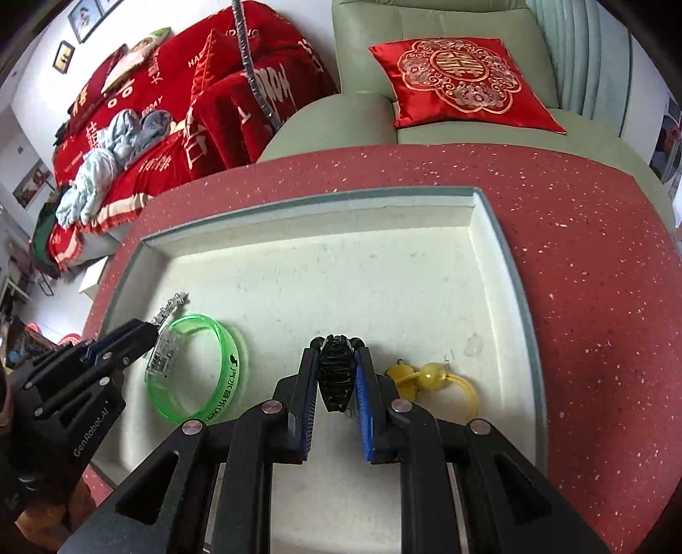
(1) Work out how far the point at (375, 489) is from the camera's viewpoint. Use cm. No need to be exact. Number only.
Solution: 10
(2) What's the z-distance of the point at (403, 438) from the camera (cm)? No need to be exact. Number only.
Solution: 7
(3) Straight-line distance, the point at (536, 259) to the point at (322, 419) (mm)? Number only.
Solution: 172
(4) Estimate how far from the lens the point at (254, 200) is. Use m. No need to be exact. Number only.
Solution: 0.24
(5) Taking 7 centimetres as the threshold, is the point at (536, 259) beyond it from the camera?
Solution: Yes.
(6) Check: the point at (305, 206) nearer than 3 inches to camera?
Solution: No.
